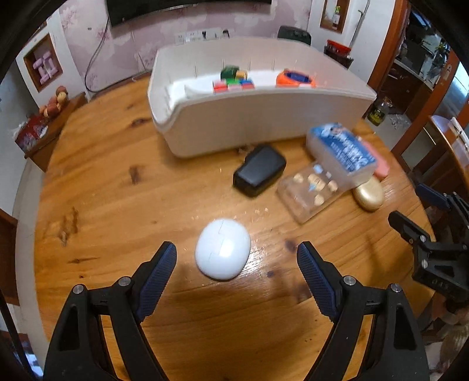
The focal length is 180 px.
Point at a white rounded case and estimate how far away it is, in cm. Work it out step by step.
Position in the image: (222, 249)
Edges: (197, 241), (248, 258)
Size in the image = √((248 - 197)² + (258 - 241)²) = 54 px
Real size ≈ 4.5 cm
Distance from the camera = focal length × real size / size in the image = 180 × 4.5 / 54 = 15.0 cm
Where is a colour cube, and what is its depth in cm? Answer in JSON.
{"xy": [232, 85], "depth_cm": 19.8}
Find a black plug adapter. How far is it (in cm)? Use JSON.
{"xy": [259, 174], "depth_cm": 17.6}
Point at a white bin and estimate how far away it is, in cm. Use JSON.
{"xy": [263, 117], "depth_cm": 17.6}
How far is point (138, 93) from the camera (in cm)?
29.2
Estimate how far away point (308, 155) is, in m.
0.22
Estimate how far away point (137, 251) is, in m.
0.16
